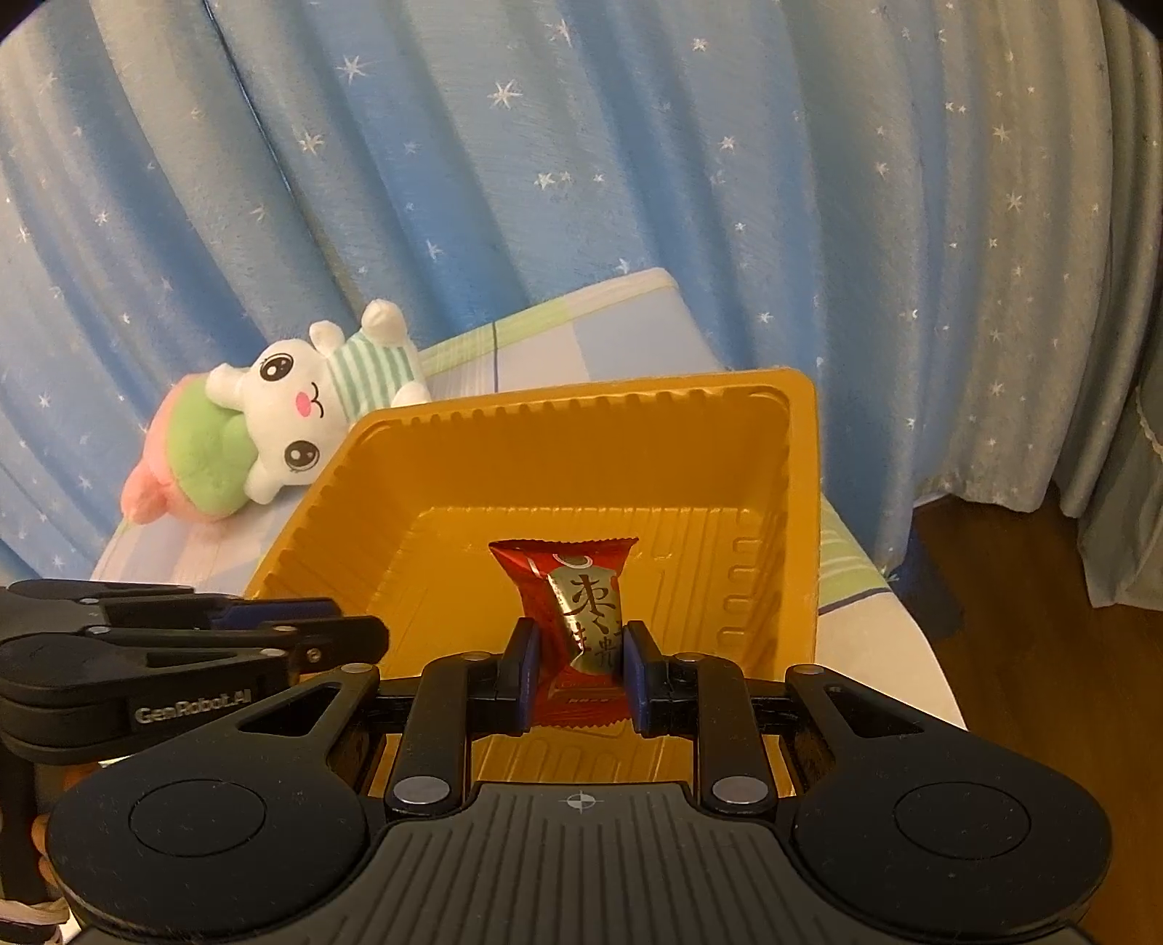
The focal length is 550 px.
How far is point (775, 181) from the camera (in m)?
0.54
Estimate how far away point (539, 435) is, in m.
0.29
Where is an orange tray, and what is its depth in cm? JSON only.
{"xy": [704, 467], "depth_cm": 26.2}
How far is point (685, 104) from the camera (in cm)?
48.1
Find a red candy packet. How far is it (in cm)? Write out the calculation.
Location: (567, 582)
Edge pixels: (563, 542), (565, 726)
Apparent size = √((565 − 563)² + (726 − 542)²) = 184 px
True size ≈ 4.9 cm
Distance from the camera = focal length × true size / apparent size = 550 × 4.9 / 184 = 14.6 cm
